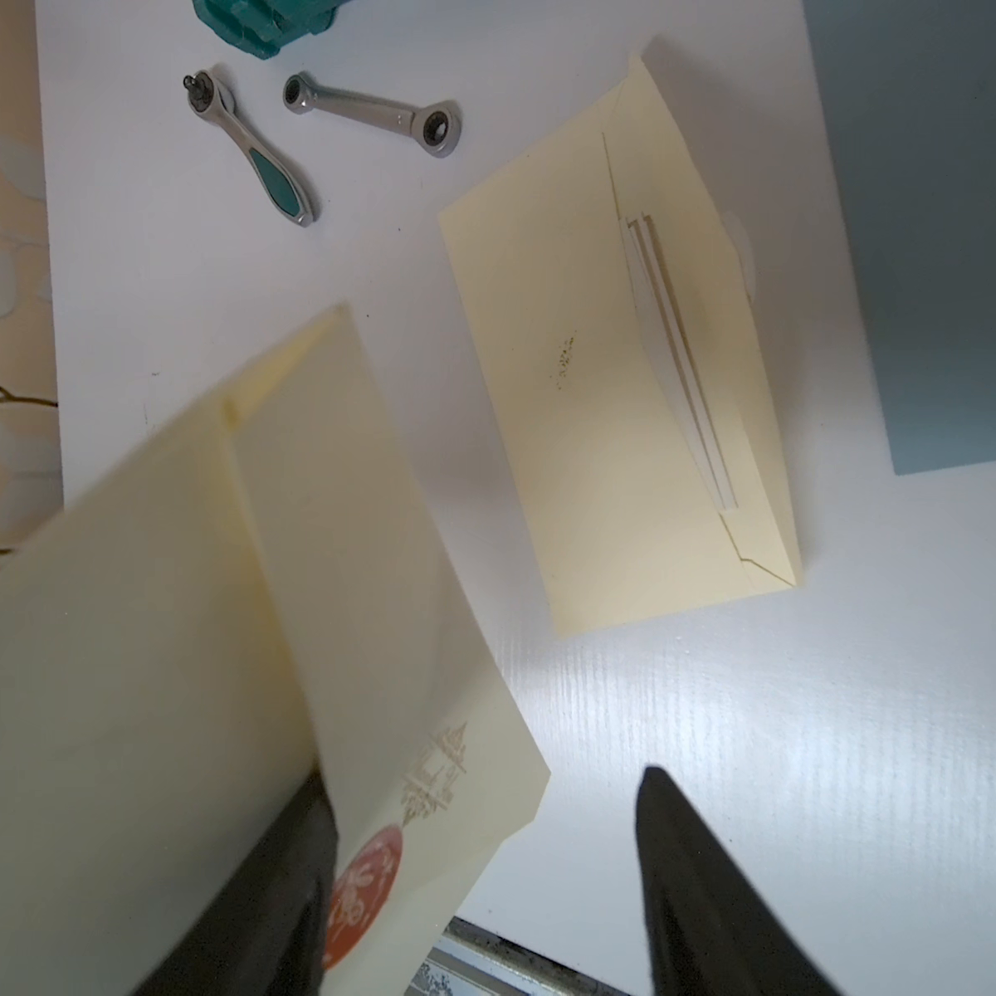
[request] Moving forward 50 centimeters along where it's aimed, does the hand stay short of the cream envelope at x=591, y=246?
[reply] nope
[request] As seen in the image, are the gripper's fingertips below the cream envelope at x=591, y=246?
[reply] Yep.
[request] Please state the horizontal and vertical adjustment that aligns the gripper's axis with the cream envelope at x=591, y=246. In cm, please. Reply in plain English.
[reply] Needs 5.0 centimeters to the right and 6.5 centimeters up to point at the cream envelope at x=591, y=246.
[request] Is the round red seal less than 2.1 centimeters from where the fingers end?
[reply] nope
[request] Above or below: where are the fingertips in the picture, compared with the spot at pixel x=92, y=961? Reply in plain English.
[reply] In the picture, the fingertips are above the spot at pixel x=92, y=961.
